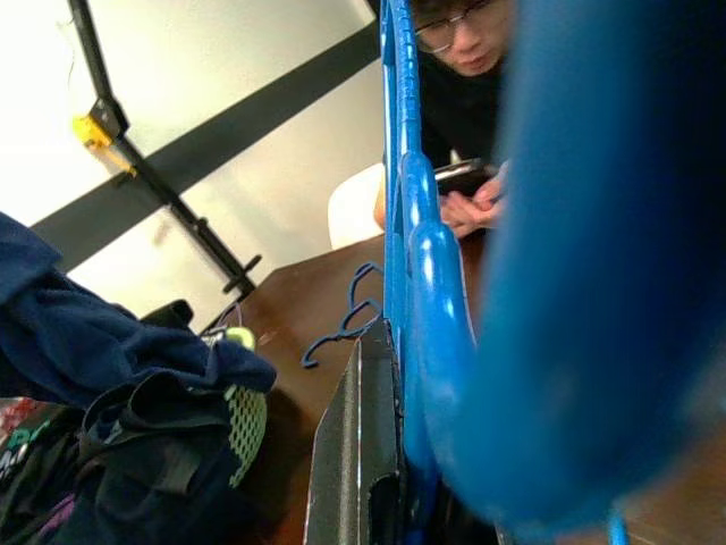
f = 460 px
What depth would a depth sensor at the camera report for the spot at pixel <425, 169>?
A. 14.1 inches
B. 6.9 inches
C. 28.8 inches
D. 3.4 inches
D.
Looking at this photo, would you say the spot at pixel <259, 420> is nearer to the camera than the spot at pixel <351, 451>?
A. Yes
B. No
B.
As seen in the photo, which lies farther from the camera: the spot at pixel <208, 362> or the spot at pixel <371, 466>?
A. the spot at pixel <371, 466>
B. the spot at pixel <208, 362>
B.
